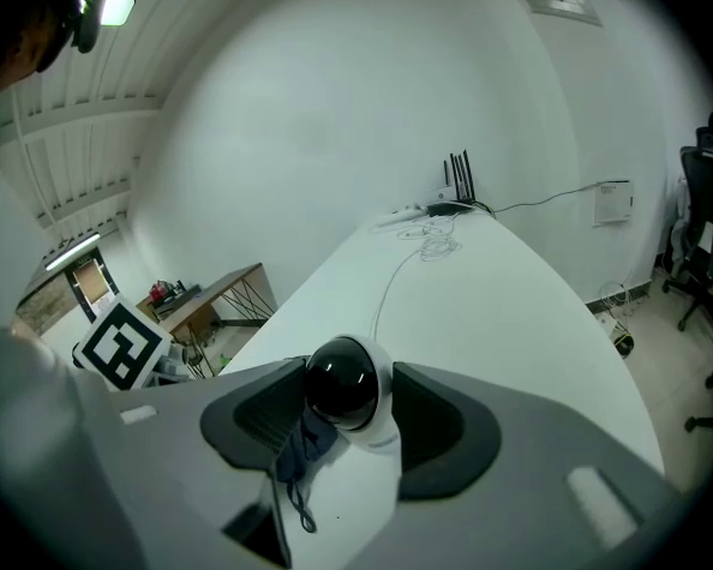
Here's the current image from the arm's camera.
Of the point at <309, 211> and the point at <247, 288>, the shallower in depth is the point at <309, 211>.
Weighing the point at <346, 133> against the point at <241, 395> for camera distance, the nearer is the point at <241, 395>.
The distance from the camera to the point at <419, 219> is 72.7 cm.
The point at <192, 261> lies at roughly 160.2 cm from the camera.
